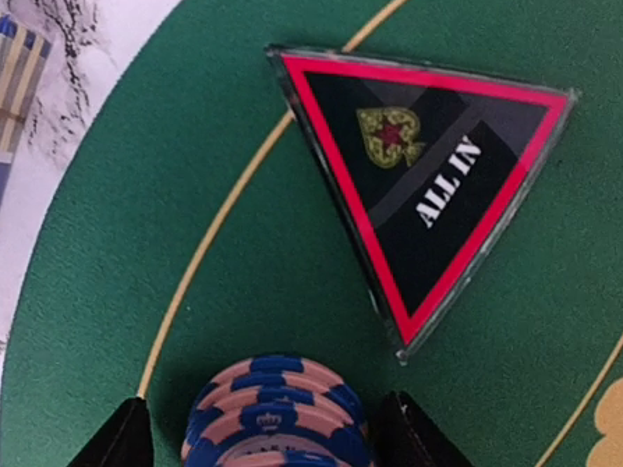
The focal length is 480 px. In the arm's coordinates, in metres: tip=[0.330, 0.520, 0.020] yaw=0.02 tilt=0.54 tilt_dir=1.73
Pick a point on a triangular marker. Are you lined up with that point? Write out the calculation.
Triangular marker: pixel (432, 154)
Spot straight below the gripper: (267, 422)
Offset right in the image ≈ 0.033 m
Offset up in the image ≈ 0.056 m
Image right, in the arm's axes = (cos(yaw), sin(yaw)) = (cos(0.02), sin(0.02)) = (1.000, 0.020)
Image up, in the arm's axes = (-sin(yaw), cos(yaw)) = (-0.020, 1.000)
Move = offset right × image right + offset up × image up = 0.033 × (1.000, 0.020) + 0.056 × (-0.020, 1.000) = (0.032, 0.057) m
New position = tip + move = (0.330, 0.520) + (0.032, 0.057) = (0.362, 0.577) m
Length of the move = √(0.032² + 0.057²) = 0.065 m
Lined up (within 0.02 m)? 0.065 ≥ 0.02, so no
